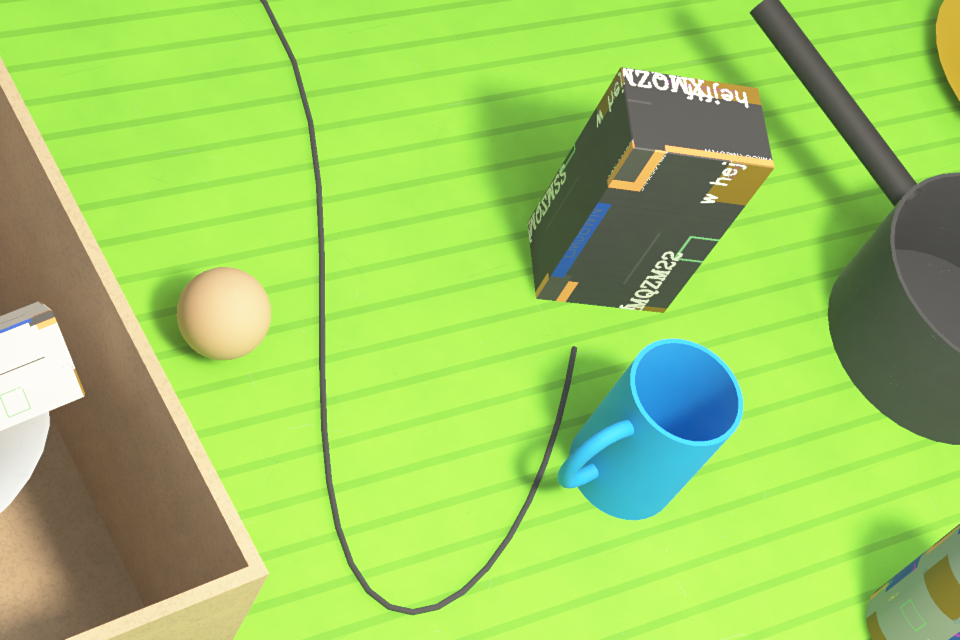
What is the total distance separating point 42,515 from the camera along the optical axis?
100.7 centimetres

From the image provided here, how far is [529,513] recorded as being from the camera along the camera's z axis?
1.11 m

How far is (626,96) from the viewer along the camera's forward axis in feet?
3.56

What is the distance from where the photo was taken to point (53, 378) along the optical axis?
34.54 inches

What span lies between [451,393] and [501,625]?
158 mm

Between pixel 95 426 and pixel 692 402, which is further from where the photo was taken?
pixel 692 402

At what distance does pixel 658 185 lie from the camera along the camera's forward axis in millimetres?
1100

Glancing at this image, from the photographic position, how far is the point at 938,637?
109.5cm

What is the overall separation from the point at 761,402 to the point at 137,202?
438mm

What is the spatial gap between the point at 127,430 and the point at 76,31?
372 mm

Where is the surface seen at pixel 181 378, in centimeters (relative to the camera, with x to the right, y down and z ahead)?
(-18.1, 3.6, 108.5)

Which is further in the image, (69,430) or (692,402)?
(692,402)

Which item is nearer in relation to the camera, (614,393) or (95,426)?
(95,426)

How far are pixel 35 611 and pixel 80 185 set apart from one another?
0.955 ft

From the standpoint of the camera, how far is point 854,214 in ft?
4.40

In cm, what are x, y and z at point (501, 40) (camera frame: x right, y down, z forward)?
(1.6, -20.6, 131.9)

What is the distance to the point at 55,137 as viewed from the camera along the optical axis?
1.15 meters
